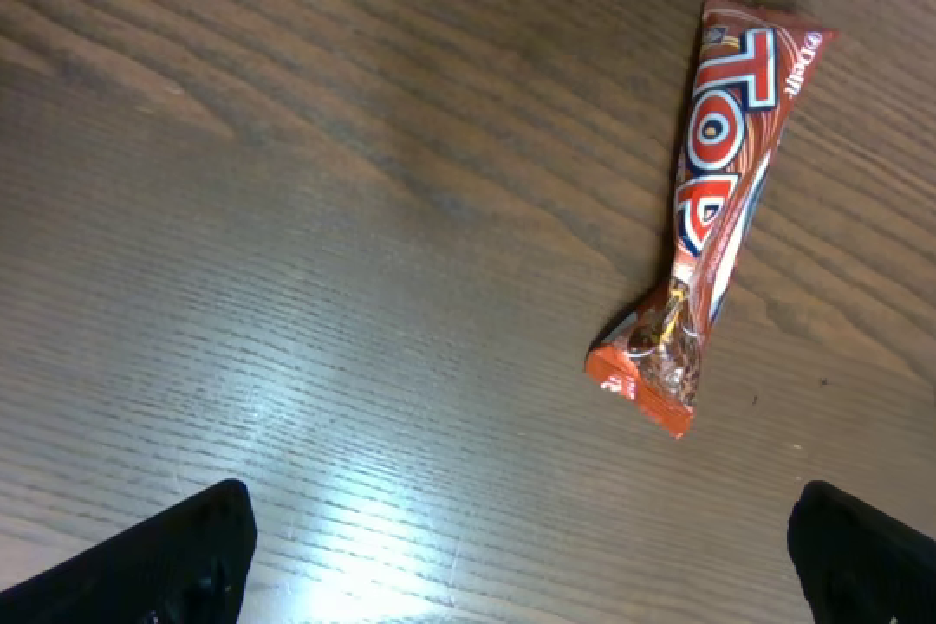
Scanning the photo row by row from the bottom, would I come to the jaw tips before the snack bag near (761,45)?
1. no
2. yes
2.
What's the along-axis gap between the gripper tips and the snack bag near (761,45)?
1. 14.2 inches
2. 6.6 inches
2.
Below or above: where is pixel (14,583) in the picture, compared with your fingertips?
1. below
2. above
1.
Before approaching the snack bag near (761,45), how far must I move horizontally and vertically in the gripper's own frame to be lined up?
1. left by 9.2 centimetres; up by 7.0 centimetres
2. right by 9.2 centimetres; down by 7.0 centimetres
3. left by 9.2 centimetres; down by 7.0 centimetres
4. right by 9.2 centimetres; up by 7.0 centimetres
4.
